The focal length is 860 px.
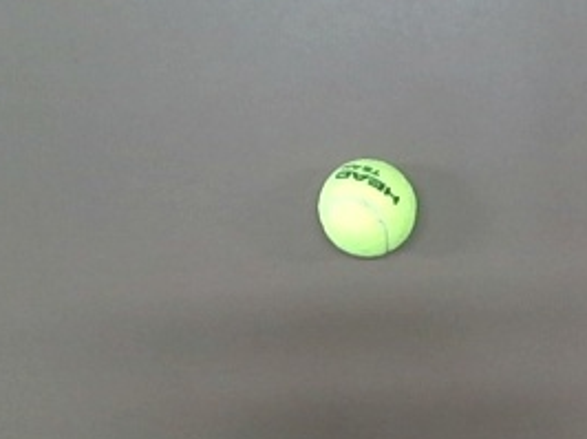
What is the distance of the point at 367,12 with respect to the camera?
0.594 m

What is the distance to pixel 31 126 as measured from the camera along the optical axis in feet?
2.087

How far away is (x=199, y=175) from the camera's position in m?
0.626

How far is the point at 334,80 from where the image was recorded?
1.982ft

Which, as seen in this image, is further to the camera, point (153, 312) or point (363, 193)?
point (153, 312)

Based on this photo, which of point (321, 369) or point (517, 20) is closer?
point (517, 20)

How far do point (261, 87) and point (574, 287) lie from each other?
10.50 inches

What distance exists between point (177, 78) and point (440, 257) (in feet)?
0.737

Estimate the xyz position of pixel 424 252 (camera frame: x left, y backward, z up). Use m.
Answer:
(-0.096, -0.613, -0.024)

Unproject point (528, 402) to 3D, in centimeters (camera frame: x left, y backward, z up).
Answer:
(-17.5, -61.8, -13.7)

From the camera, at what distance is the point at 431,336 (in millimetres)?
621

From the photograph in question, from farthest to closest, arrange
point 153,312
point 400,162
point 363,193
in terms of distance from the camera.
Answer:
point 153,312
point 400,162
point 363,193

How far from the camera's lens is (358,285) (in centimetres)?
62.3

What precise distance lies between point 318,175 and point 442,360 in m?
0.164

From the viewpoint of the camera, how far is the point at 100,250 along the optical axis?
643mm

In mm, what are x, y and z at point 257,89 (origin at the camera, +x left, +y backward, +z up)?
(24, -612, 91)

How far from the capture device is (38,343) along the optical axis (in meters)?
0.660

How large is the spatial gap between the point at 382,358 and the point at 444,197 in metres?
0.128

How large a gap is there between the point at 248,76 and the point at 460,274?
0.206 m

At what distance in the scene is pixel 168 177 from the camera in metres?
0.629

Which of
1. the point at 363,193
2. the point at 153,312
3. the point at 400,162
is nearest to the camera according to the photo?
the point at 363,193

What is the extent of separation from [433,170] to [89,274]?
26.2 cm

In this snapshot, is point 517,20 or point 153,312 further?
point 153,312
